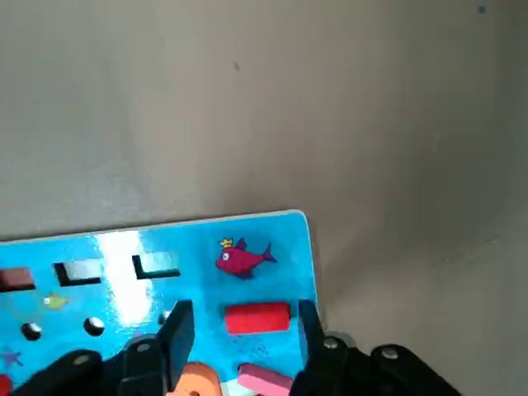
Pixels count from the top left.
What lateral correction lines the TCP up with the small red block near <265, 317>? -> 0.9 centimeters to the right to line up with the small red block near <265, 317>.
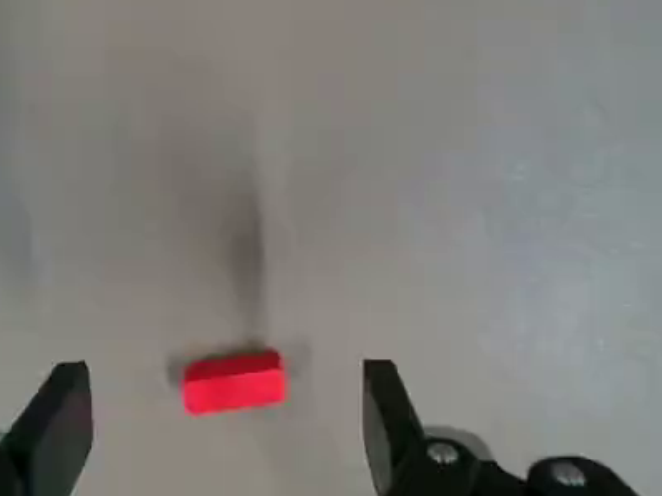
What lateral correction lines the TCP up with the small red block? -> 0.3 centimeters to the right to line up with the small red block.
